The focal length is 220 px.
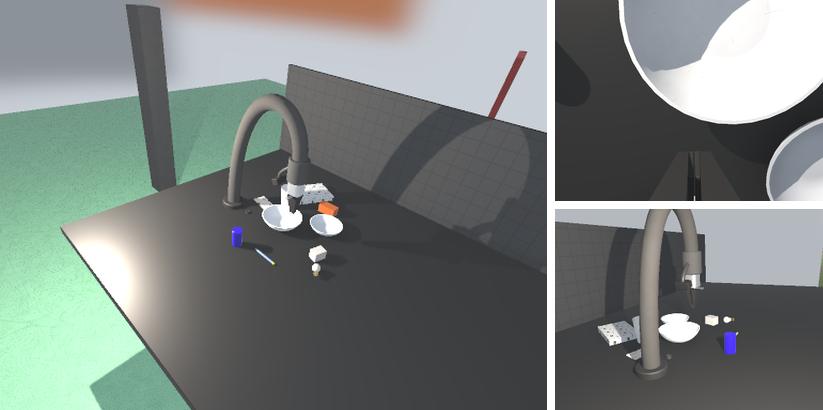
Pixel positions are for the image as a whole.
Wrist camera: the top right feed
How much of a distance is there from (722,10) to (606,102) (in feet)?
0.440

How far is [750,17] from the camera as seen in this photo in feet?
0.585

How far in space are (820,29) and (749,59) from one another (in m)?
0.057

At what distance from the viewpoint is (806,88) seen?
16.2 cm

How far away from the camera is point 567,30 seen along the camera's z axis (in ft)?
0.620

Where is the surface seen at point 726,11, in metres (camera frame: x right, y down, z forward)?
(0.031, -0.072, 0.177)

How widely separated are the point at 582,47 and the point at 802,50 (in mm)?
183

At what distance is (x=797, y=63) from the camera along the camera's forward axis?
17.2cm

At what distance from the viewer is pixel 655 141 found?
228 mm

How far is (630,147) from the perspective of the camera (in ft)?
0.758

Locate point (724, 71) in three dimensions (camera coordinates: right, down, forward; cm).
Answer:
(3.1, -2.6, 19.3)

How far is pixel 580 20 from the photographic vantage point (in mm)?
185

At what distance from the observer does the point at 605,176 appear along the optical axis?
245 mm

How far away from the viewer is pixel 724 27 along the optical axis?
0.596ft

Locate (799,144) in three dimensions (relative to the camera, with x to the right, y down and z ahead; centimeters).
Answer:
(11.3, 4.6, 22.3)
